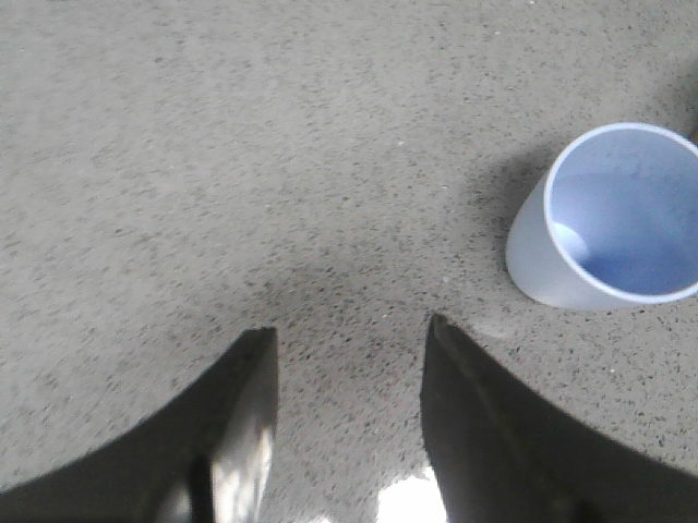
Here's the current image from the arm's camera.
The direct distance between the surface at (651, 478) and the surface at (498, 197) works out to 0.28 metres.
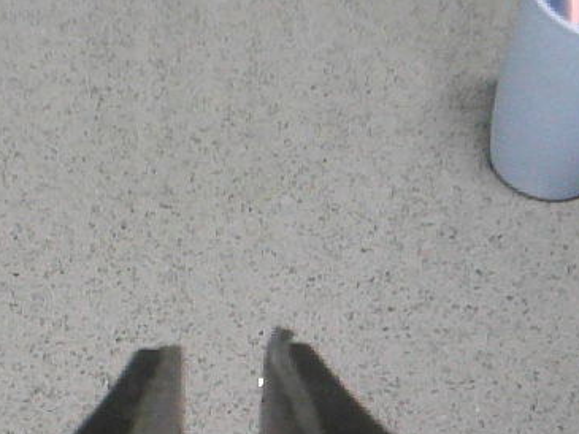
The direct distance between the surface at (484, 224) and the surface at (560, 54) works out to 0.09 metres.
